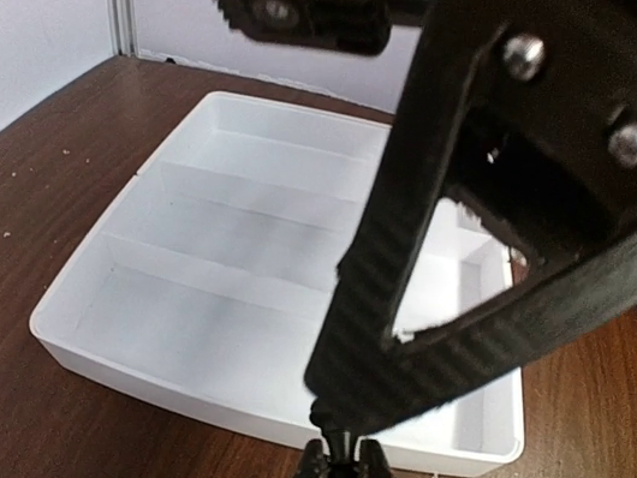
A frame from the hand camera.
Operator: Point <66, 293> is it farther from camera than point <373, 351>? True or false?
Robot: true
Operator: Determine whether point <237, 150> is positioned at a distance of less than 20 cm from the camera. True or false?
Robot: false
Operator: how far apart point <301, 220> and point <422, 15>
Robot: 22.2 cm
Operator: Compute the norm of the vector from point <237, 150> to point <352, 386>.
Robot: 32.8 cm
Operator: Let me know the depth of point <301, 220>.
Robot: 30.8 cm
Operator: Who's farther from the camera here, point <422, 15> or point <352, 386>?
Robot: point <422, 15>
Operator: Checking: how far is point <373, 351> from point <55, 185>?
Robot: 35.9 cm
